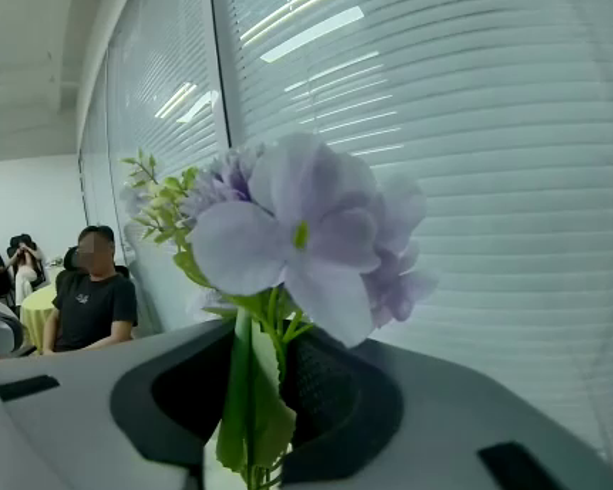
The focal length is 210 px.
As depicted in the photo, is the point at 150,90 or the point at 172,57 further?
the point at 150,90

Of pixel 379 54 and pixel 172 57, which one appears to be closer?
pixel 379 54

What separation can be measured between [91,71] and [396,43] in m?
2.414

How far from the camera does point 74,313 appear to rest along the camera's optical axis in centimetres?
64.0

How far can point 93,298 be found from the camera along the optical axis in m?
0.697

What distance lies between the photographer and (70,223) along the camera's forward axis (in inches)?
88.08

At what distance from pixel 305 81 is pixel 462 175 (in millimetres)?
234

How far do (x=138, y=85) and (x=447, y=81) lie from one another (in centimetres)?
90.9

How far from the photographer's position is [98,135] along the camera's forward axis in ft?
3.107

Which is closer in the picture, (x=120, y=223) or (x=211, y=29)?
(x=211, y=29)

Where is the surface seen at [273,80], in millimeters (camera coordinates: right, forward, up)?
(-42, 275, 256)

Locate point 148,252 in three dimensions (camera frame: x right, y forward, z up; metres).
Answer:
(-0.646, 0.743, -0.045)

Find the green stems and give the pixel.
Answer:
(238,388)

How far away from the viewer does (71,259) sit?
80.2cm

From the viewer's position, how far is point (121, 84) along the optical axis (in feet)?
1.935

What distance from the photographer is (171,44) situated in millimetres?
355

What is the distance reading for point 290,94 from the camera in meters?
0.271

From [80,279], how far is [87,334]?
1.094 feet
